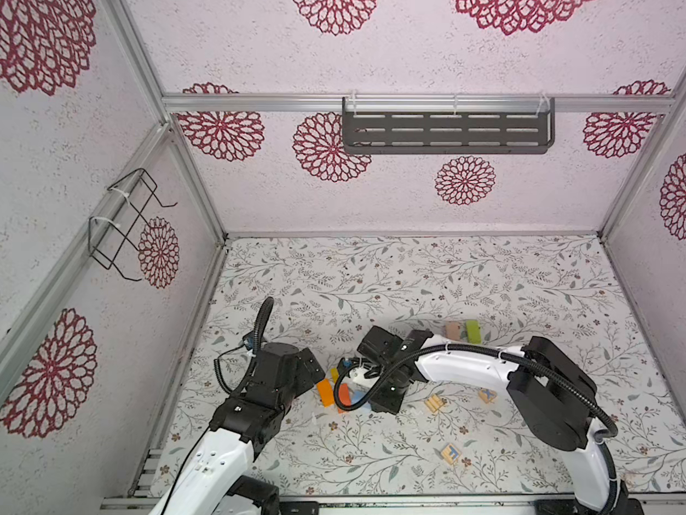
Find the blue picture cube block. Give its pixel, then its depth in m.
(450, 453), 0.825 m
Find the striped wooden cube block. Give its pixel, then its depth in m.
(432, 403), 0.893 m
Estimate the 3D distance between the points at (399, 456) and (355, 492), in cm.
10.9
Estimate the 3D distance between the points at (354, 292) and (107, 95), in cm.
67.4
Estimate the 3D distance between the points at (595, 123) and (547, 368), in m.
0.729
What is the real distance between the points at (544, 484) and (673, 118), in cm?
87.6
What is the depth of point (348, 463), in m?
0.824
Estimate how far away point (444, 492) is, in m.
0.795
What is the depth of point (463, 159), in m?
1.102
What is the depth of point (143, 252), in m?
0.912
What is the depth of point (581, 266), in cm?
116.7
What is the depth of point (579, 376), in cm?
54.8
